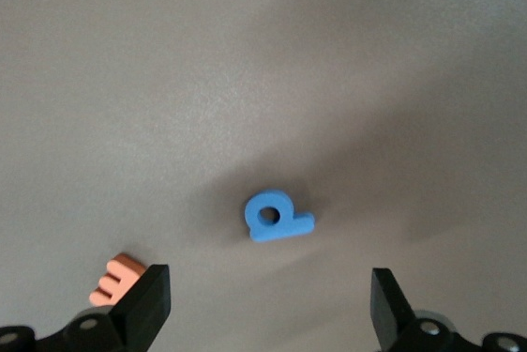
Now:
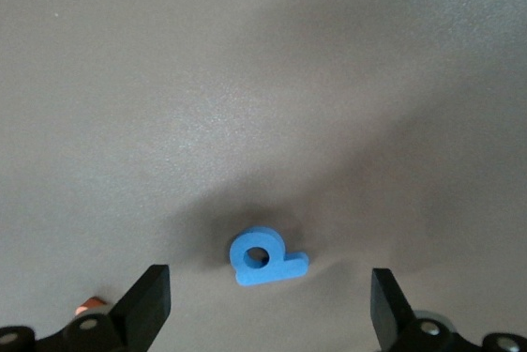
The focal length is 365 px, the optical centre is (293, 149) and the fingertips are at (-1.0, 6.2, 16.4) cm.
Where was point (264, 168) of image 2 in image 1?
[276, 137]
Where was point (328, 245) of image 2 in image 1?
[333, 206]
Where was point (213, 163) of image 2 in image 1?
[230, 132]
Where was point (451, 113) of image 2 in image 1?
[443, 88]
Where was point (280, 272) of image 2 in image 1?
[290, 229]
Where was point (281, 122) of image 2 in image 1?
[292, 95]
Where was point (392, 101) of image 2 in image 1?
[390, 77]
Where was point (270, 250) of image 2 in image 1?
[280, 210]
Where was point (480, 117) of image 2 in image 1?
[469, 92]
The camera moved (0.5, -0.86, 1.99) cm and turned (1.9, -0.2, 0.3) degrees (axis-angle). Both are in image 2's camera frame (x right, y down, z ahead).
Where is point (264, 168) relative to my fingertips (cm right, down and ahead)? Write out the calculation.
Match in image 1: (276, 137)
Lens distortion: small
With the camera's turn undone = (276, 137) rotated by (-1.9, 0.2, -0.3) degrees = (277, 149)
Shift in y = 149 - 168 = -19 px
Pixels from centre = 149 - 149 = 0 px
Depth = (focal length * move down - pixels from centre * move ahead) / shift = (365 * (-0.86) - 0 * 1.99) / (-19) = (-313.9 - 0) / (-19) = -313.9 / (-19) = 16.5 cm
Right of the camera = (x - centre x) * depth / focal length = (264 - 293) * 16.5 / 365 = -1.3 cm
Down from the camera = (y - centre y) * depth / focal length = (168 - 149) * 16.5 / 365 = 0.9 cm
From the fingertips = (right, down, depth) - fingertips = (-1.3, 0.9, 16.5) - (-1.0, 6.2, 16.4) = (-0.3, -5.3, 0.1) cm
If I closed now, would that point be between the fingertips? no
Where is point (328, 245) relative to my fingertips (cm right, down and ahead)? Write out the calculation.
Match in image 1: (333, 206)
Lens distortion: small
With the camera's turn undone = (333, 206) rotated by (-1.9, 0.2, -0.3) degrees = (335, 218)
Shift in y = 218 - 245 = -27 px
Pixels from centre = 218 - 149 = 69 px
Depth = (focal length * move down - pixels from centre * move ahead) / shift = (365 * (-0.86) - 69 * 1.99) / (-27) = (-313.9 - 137.31) / (-27) = -451.21 / (-27) = 16.7 cm
Right of the camera = (x - centre x) * depth / focal length = (328 - 293) * 16.7 / 365 = 1.6 cm
Down from the camera = (y - centre y) * depth / focal length = (245 - 149) * 16.7 / 365 = 4.4 cm
From the fingertips = (right, down, depth) - fingertips = (1.6, 4.4, 16.7) - (-1.0, 6.2, 16.4) = (2.6, -1.8, 0.3) cm
If I closed now, would that point be between the fingertips? maybe
